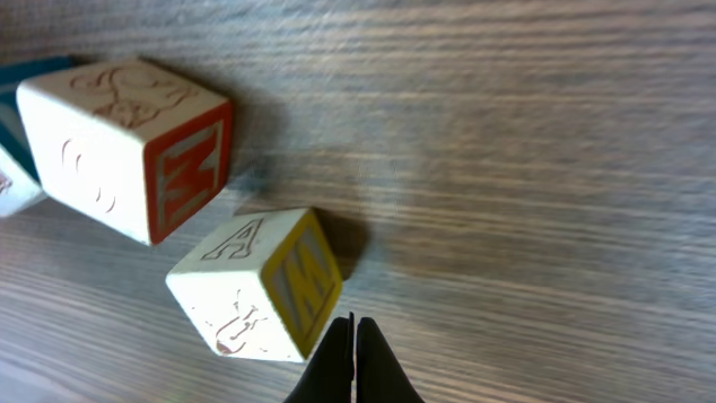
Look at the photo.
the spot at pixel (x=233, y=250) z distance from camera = 91 mm
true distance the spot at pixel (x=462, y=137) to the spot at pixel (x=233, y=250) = 61 mm
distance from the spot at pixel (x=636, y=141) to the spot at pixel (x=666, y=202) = 15 mm
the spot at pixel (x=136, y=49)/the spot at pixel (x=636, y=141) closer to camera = The spot at pixel (x=636, y=141)
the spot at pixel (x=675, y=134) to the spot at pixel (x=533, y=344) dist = 66 mm
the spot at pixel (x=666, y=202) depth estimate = 74 mm
